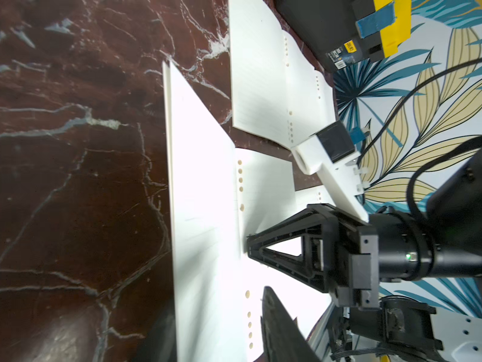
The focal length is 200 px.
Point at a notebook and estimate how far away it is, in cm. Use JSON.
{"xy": [282, 94], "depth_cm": 33.9}
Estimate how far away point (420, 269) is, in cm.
17.9
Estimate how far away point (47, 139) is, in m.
0.112
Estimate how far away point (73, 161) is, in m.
0.119
